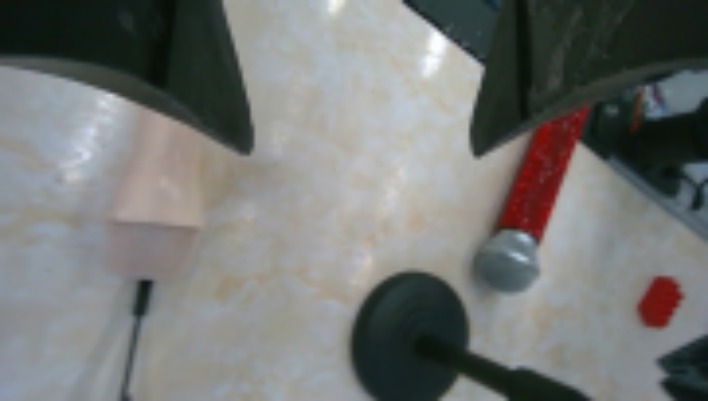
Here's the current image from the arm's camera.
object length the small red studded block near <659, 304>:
71 mm
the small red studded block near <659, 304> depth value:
446 mm
